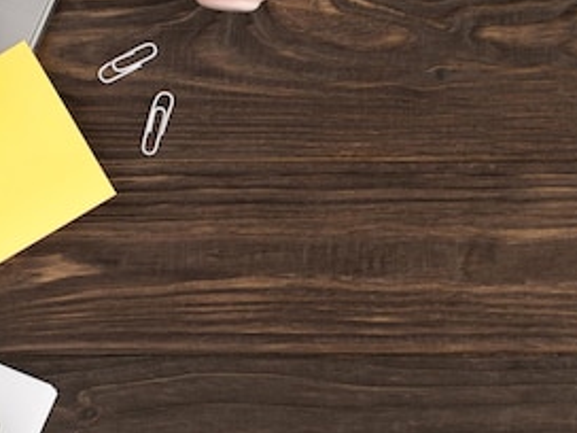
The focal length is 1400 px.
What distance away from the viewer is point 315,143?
2.52ft

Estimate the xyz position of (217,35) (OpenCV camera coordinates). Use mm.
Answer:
(-38, -98, 775)

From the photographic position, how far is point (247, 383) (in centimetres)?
77

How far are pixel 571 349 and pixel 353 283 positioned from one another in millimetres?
125

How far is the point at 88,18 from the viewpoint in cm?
78

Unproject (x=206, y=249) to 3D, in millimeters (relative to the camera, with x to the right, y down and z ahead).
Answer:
(-44, 18, 770)

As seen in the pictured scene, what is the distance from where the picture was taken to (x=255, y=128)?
771mm

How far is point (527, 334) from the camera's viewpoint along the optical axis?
0.76m

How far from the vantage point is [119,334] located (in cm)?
77

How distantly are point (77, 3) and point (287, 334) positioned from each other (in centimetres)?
21

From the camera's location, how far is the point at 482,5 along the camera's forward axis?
2.52 feet

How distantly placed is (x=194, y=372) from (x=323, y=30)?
0.65 feet

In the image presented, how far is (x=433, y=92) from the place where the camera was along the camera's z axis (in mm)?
767

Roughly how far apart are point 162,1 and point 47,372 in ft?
0.69

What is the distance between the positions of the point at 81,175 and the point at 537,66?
254 mm

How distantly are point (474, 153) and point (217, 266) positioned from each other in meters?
0.15

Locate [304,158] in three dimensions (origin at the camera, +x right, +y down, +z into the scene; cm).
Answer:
(1, -3, 77)

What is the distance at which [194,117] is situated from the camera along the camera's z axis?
2.53 feet
